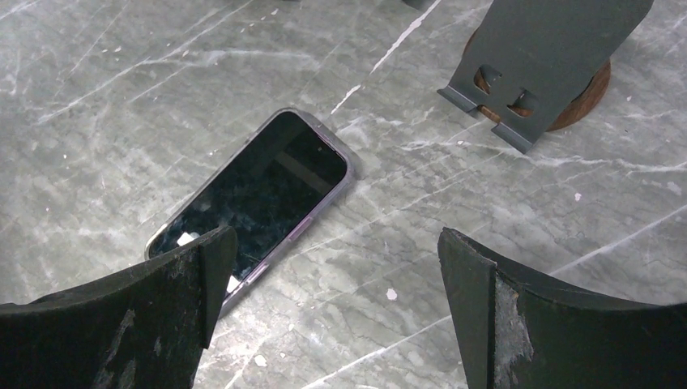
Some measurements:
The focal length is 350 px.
[INFO] gripper approach offset of the phone at x=259, y=190: 2.9 inches.
[INFO] the phone at x=259, y=190 offset from gripper (L/R): Left: 2.2 inches.
